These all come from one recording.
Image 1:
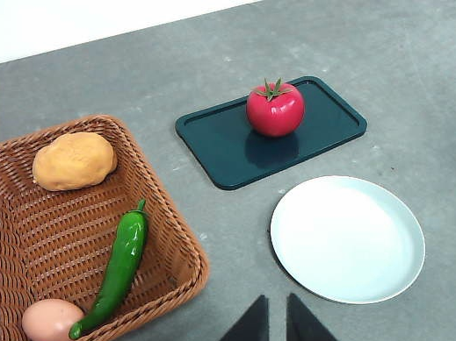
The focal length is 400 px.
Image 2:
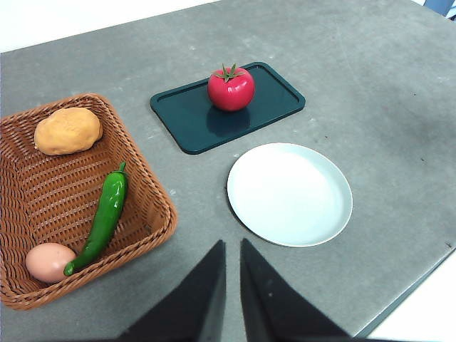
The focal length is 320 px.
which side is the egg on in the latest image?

Left.

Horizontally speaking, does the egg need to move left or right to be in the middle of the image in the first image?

Right.

